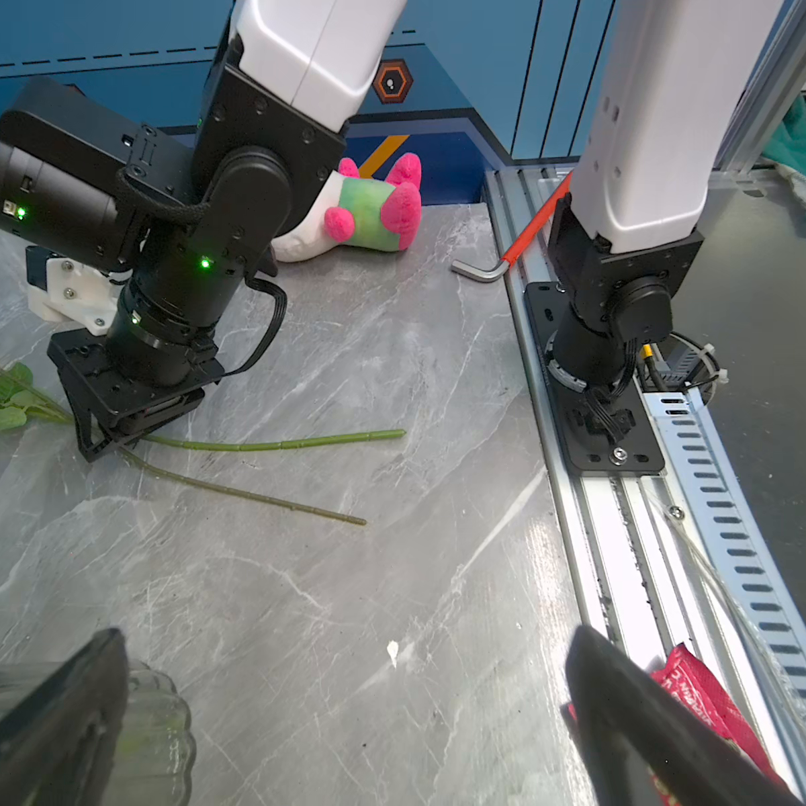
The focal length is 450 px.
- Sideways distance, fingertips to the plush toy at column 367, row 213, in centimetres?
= 2.6 right
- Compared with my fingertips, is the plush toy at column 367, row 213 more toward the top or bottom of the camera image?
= top
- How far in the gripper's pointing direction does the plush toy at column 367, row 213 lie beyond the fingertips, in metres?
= 0.432
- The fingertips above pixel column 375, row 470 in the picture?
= no
